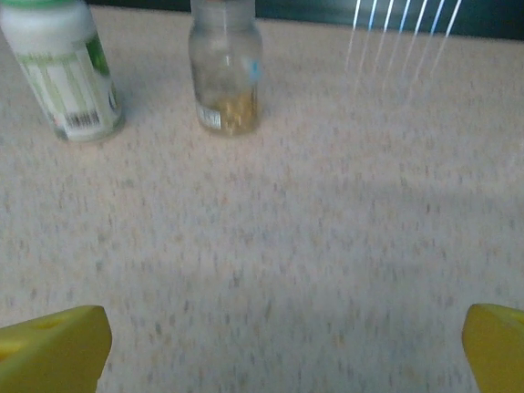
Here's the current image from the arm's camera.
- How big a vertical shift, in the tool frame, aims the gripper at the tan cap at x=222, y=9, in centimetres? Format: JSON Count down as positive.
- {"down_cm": -7.6}
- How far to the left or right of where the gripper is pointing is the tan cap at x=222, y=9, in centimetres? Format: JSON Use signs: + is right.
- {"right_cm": -3.6}
